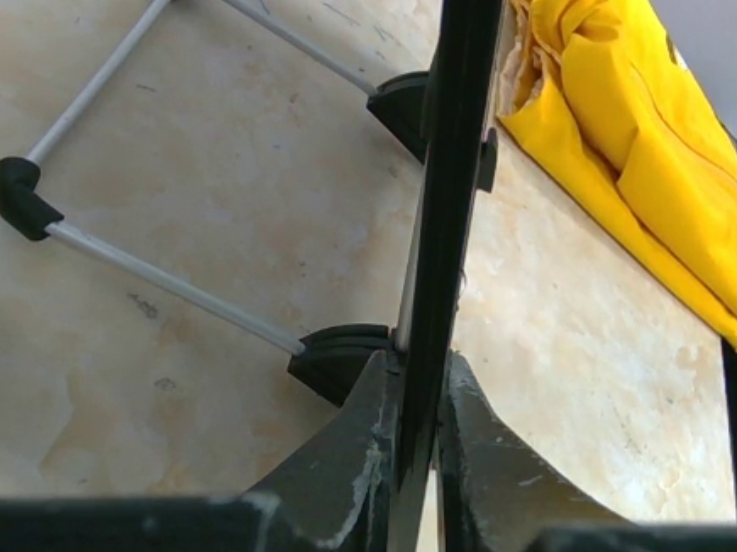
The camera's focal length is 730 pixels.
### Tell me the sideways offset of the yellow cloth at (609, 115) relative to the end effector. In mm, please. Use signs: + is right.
112

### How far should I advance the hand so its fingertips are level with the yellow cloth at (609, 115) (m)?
0.27

